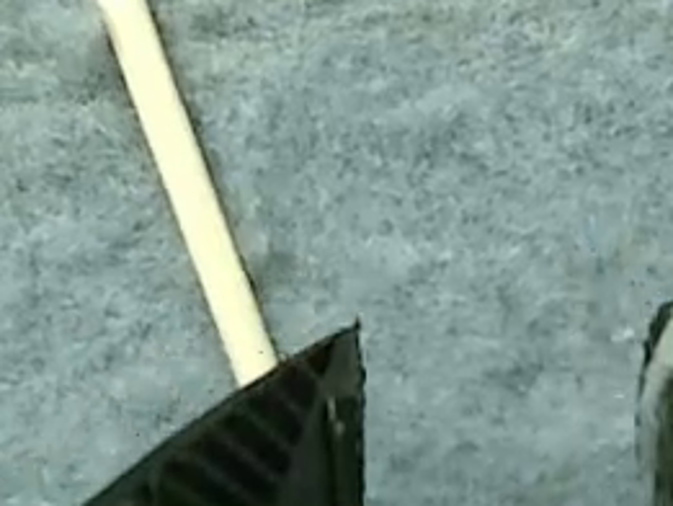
Operator: What is the depth value of the long chopstick @ 132,37 (cm)?
Robot: Approximately 14.6 cm
Operator: I'd like the distance from the camera to the spot at pixel 419,494. (Unit: cm)
Robot: Approximately 15.4 cm
Operator: Can you tell how far the spot at pixel 174,19 is from the camera (cm)?
Robot: Approximately 14.7 cm
Operator: Let me know the depth of the spot at pixel 217,231. (Unit: cm)
Robot: Approximately 14.9 cm
Operator: Tell me the distance from the viewpoint to the spot at pixel 321,153. (Unit: cm)
Robot: Approximately 14.8 cm
Operator: distance from camera to the spot at pixel 638,163 (cm)?
Robot: Approximately 14.2 cm
Operator: Estimate the distance that separates the long chopstick @ 132,37 and the spot at pixel 671,109. (Unit: cm)
Robot: Approximately 6.7 cm
